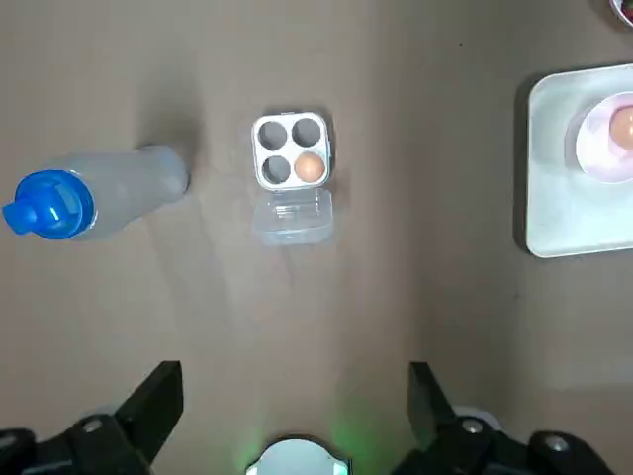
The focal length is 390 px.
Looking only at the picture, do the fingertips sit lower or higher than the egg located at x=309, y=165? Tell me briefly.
In the picture, the fingertips appear lower than the egg located at x=309, y=165.
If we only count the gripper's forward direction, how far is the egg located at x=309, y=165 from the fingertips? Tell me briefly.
It's 38.4cm.
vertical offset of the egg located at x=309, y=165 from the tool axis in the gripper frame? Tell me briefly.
Roughly 10.8cm up.
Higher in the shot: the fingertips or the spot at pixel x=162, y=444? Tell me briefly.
In the shot, the fingertips appear higher than the spot at pixel x=162, y=444.
